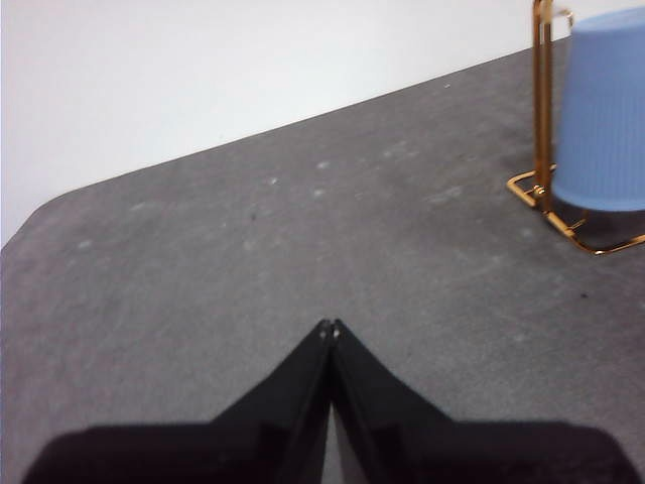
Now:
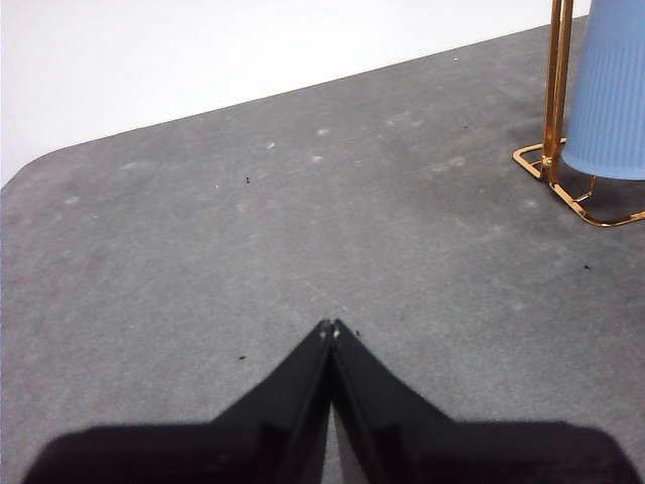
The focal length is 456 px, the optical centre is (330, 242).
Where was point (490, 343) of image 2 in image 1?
[495, 376]
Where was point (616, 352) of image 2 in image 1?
[615, 380]
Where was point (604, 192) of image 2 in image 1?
[596, 218]
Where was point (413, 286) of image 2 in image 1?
[418, 321]
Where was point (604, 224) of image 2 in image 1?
[598, 251]
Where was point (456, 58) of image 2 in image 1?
[448, 86]
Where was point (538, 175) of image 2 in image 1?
[533, 204]
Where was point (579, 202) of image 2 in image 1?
[574, 229]
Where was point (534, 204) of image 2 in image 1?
[530, 233]
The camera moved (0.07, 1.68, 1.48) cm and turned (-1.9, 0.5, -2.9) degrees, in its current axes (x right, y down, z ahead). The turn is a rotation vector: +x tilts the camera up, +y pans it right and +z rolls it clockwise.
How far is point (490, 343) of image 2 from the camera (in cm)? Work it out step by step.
In image 1: (495, 376)
Lens distortion: small
Corrected for the turn = (495, 376) rotated by (1.9, -0.5, 2.9) degrees = (482, 367)
Disparity in y = 367 − 343 = 24 px
Pixels from centre = 367 − 242 = 125 px
Depth = (focal length × move down − pixels from centre × move ahead) / disparity = (456 × 1.68 − 125 × 1.48) / 24 = (766.08 − 185) / 24 = 581.08 / 24 = 24.2 cm
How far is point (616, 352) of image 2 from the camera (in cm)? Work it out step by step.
In image 1: (615, 380)
Lens distortion: small
Corrected for the turn = (615, 380) rotated by (1.9, -0.5, 2.9) degrees = (600, 377)
Disparity in y = 377 − 352 = 25 px
Pixels from centre = 377 − 242 = 135 px
Depth = (focal length × move down − pixels from centre × move ahead) / disparity = (456 × 1.68 − 135 × 1.48) / 25 = (766.08 − 199.8) / 25 = 566.28 / 25 = 22.7 cm
